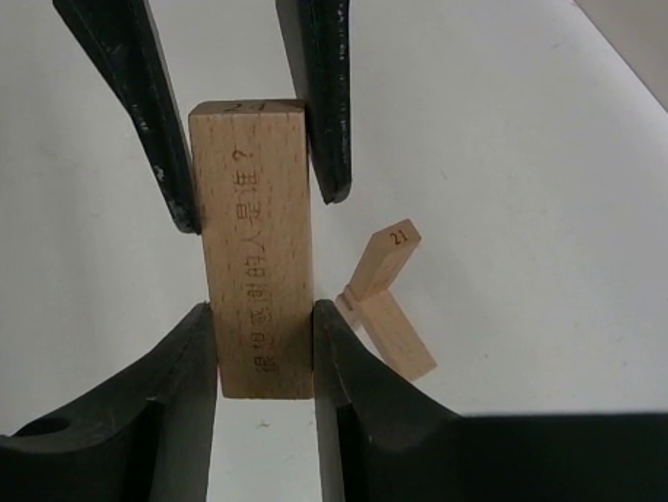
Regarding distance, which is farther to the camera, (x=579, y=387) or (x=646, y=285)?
(x=646, y=285)

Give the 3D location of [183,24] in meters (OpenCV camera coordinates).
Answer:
(-0.155, -0.233, 0.576)

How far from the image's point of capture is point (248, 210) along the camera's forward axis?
128 mm

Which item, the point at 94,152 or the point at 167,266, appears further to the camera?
the point at 94,152

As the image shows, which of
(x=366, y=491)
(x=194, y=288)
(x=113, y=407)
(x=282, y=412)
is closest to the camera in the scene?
(x=366, y=491)

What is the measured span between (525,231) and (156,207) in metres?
0.329

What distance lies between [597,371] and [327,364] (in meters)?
0.447

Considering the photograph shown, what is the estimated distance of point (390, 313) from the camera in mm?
384

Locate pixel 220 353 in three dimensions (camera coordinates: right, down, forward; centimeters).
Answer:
(-2.9, 2.6, 14.4)

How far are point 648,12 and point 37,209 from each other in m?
0.623

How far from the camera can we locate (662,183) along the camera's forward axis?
23.01 inches

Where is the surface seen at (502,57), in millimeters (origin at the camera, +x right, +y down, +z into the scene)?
(179, -207, 626)

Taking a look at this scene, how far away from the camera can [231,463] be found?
408 millimetres

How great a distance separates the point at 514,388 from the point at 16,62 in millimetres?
535

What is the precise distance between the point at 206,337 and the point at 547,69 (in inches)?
23.86

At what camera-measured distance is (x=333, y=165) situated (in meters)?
0.127

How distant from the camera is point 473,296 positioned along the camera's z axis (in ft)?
1.631

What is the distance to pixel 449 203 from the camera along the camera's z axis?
1.753ft

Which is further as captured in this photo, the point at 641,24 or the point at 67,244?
the point at 641,24

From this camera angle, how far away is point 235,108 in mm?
123

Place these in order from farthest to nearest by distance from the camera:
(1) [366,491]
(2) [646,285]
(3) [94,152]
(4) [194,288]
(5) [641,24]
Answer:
(5) [641,24]
(2) [646,285]
(3) [94,152]
(4) [194,288]
(1) [366,491]

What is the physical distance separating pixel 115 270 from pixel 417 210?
0.266m

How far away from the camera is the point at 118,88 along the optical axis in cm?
10.9
